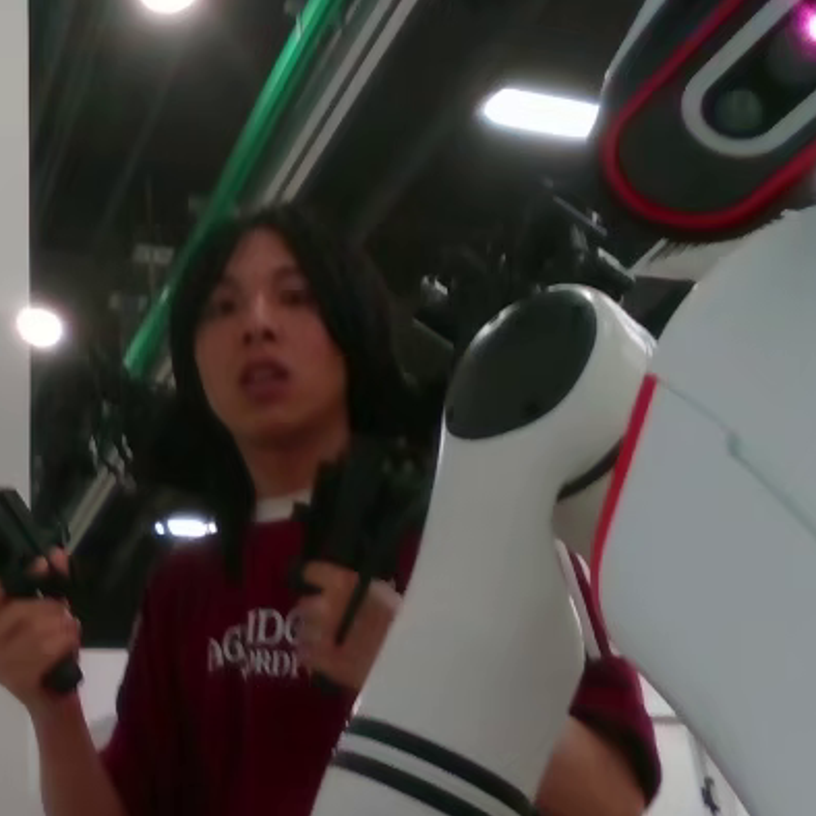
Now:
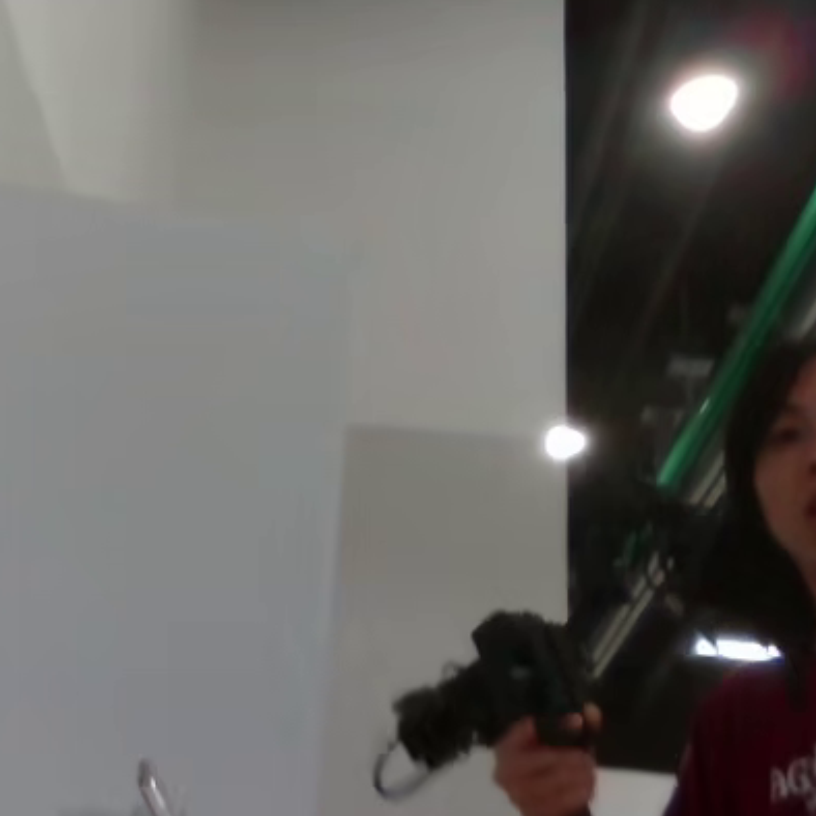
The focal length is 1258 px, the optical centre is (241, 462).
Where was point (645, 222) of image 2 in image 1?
[113, 102]
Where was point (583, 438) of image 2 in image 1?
[58, 325]
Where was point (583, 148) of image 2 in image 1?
[51, 17]
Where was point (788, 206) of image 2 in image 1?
[242, 98]
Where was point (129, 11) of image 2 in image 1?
out of view
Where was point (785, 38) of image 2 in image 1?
out of view
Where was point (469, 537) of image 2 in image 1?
out of view
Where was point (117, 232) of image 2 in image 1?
out of view
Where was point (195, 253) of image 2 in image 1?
out of view
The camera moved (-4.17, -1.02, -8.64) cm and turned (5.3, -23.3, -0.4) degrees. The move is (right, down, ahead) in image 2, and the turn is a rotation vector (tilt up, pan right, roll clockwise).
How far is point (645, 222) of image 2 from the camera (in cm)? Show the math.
In image 1: (113, 102)
Lens distortion: small
Corrected for the turn = (113, 102) rotated by (-5.3, 23.3, 0.4) degrees = (637, 215)
Disparity in x = 637 − 645 = -8 px, too small to triangulate
Depth ≈ 459.4 cm
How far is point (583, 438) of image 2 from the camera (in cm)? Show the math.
In image 1: (58, 325)
Lens distortion: small
Corrected for the turn = (58, 325) rotated by (-5.3, 23.3, 0.4) degrees = (579, 442)
Disparity in x = 579 − 583 = -4 px, too small to triangulate
Depth ≈ 586.2 cm
